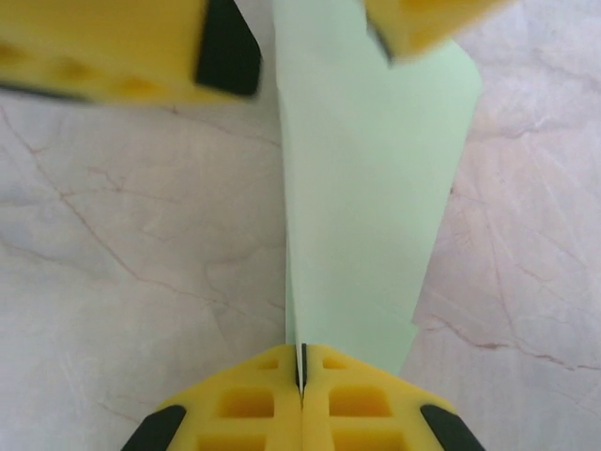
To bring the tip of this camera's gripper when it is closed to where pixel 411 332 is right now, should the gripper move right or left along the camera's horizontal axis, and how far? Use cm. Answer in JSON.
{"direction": "right", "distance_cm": 3.5}

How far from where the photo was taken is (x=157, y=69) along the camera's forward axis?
0.207 feet

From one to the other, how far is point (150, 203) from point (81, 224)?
0.02 metres

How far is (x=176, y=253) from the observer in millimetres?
103

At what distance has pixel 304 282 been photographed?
110mm

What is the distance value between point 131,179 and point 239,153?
0.03 metres

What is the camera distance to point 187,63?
69 mm

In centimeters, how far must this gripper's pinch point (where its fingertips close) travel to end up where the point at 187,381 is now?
3.1

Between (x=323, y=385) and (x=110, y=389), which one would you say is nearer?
(x=323, y=385)

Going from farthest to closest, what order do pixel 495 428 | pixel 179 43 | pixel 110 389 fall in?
pixel 495 428
pixel 110 389
pixel 179 43

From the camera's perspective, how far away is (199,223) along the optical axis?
10.7 centimetres

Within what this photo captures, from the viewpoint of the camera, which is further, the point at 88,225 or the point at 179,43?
the point at 88,225

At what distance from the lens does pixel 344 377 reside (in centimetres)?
7.2

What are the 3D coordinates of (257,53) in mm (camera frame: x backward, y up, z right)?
(-90, 42, -9)

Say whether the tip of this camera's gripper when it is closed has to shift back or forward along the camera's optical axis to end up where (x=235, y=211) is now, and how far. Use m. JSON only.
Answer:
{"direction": "forward", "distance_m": 0.017}

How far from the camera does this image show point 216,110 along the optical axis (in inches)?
4.56

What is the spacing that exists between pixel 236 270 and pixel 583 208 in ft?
0.46

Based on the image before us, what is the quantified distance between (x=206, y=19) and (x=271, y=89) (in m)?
0.05

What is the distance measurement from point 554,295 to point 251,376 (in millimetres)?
118

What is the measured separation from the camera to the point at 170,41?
0.211ft

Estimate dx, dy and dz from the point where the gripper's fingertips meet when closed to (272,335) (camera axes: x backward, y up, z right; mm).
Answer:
(-12, 4, -8)

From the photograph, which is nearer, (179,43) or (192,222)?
(179,43)

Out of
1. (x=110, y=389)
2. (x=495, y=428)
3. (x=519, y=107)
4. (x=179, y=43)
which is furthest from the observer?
(x=519, y=107)

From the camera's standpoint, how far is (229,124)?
4.56 inches

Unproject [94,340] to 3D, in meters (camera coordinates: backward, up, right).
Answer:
(-0.094, -0.029, -0.052)

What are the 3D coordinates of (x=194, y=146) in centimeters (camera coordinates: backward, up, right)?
(-11.1, 2.4, -3.1)

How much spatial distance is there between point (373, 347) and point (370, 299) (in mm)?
14
